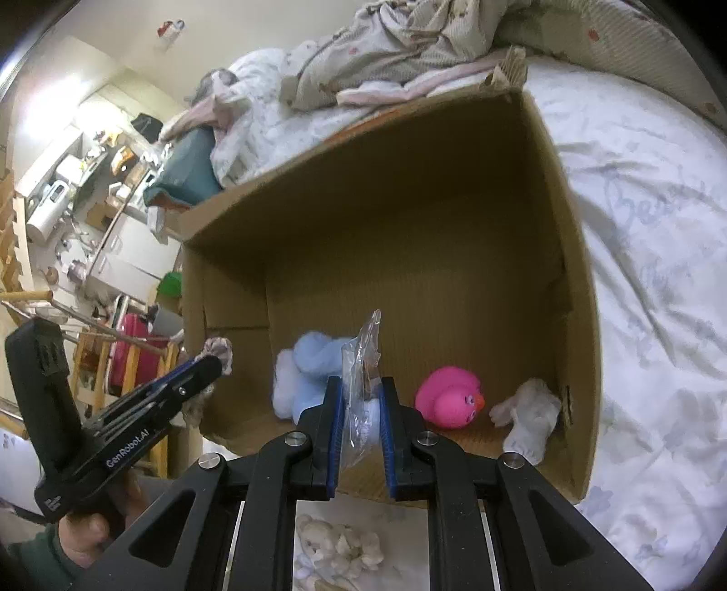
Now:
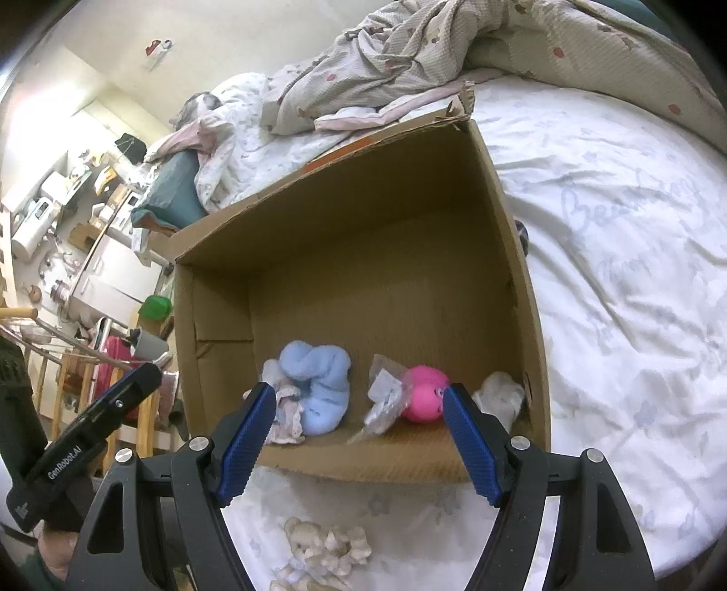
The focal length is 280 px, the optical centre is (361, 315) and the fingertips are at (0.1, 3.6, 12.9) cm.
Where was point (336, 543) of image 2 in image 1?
[347, 547]
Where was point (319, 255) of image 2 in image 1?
[341, 237]
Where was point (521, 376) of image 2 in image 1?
[559, 387]
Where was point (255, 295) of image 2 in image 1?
[271, 278]
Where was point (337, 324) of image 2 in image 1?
[360, 315]
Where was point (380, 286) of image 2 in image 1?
[409, 275]
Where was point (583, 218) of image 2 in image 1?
[628, 213]
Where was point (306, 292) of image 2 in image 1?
[326, 277]
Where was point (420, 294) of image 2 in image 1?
[452, 286]
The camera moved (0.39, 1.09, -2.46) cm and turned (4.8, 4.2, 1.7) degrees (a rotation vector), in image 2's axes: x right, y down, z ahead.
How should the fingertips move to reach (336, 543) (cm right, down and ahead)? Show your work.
In image 1: (347, 547)
Lens distortion: too large to triangulate
Depth by eye ≈ 17.2 cm
Right of the camera ≈ -2.1 cm
Down from the camera ≈ 18.7 cm
Offset = (right, down, depth) - fingertips = (-2.1, 18.7, 17.2) - (0.1, 3.6, 12.9) = (-2.2, 15.1, 4.3) cm
If I closed now, would that point be between the fingertips? no
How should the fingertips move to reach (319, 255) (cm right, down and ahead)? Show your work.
In image 1: (341, 237)
Lens distortion: small
Without the rotation = (341, 237) rotated by (-4.8, -4.2, -1.7) degrees = (319, 262)
Shift in y = 262 - 255 = 7 px, too small to triangulate
Depth by eye ≈ 27.7 cm
Right of the camera = (x - centre x) · depth / focal length = (319 - 361) · 27.7 / 280 = -4.2 cm
Down from the camera = (y - centre y) · depth / focal length = (255 - 315) · 27.7 / 280 = -5.9 cm
Offset = (right, down, depth) - fingertips = (-4.2, -5.9, 27.7) - (0.1, 3.6, 12.9) = (-4.3, -9.5, 14.8) cm
If I closed now, would that point be between the fingertips? no
